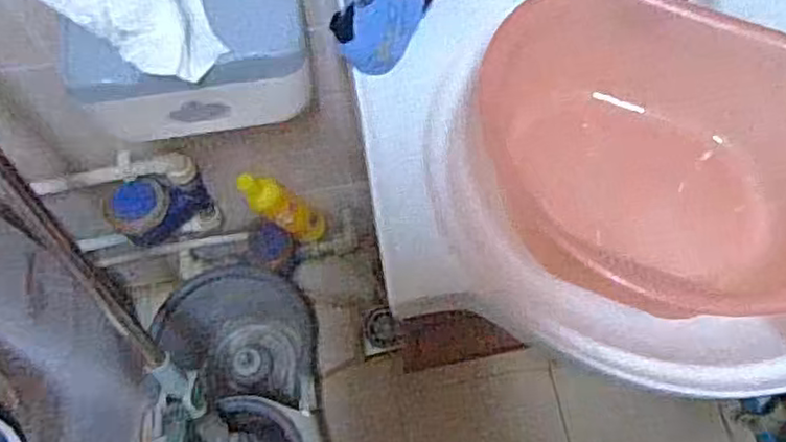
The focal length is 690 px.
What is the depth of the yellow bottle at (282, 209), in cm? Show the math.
Edges: (237, 179), (325, 237)
Actual size ≈ 17.6 cm
Size in the image = √((325 − 237)² + (237 − 179)²) = 105 px
Depth = focal length × actual size ÷ size in the image = 690 × 17.6 ÷ 105 = 115.7 cm
